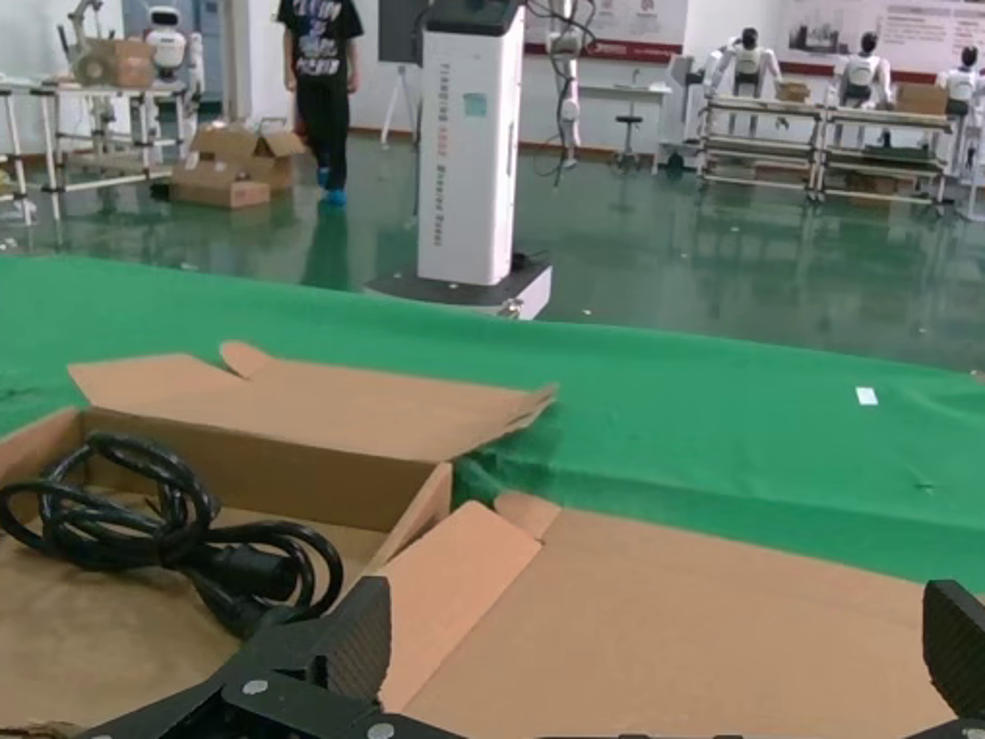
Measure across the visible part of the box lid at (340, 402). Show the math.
Physical span ~ 31.8 cm
Edges: (74, 365), (516, 428)
Apparent span = sqrt((516 - 74)**2 + (428 - 365)**2) = 446 px
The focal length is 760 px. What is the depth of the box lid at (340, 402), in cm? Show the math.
Distance = focal length * physical span / apparent span = 760 * 31.8 / 446 = 54.2 cm
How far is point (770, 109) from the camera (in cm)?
590.5
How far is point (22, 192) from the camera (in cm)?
412.3
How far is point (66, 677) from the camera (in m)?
0.336
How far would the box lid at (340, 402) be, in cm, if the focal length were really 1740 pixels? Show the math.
Distance = focal length * physical span / apparent span = 1740 * 31.8 / 446 = 124.1 cm
